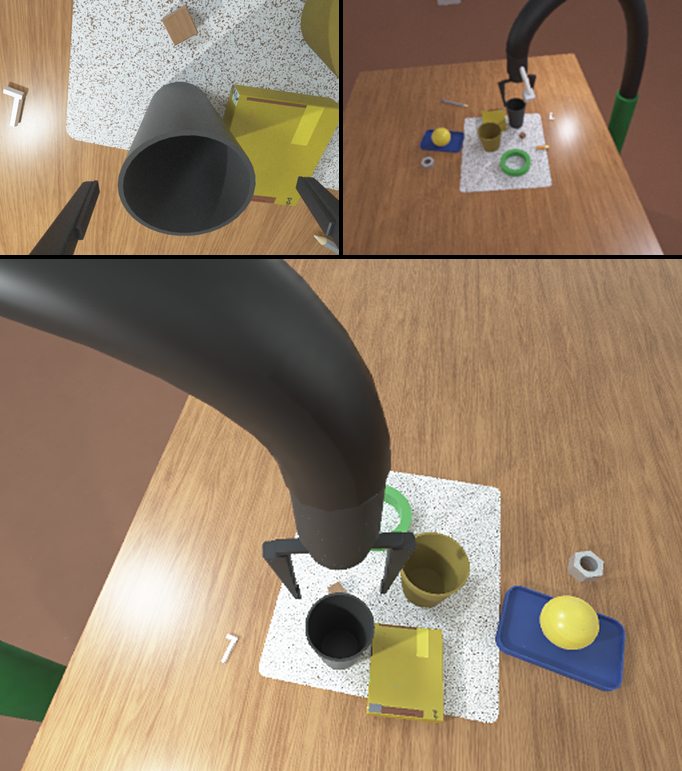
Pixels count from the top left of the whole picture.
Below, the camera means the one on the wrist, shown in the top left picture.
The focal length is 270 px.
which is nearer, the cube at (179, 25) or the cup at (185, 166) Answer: The cube is closer.
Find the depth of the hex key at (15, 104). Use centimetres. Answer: 23 centimetres from the camera.
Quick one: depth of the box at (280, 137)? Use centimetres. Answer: 23 centimetres.
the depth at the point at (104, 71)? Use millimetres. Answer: 224 millimetres, roughly.
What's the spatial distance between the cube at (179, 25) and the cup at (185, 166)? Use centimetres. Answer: Somewhere around 11 centimetres.
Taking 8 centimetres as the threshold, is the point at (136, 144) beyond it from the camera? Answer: Yes
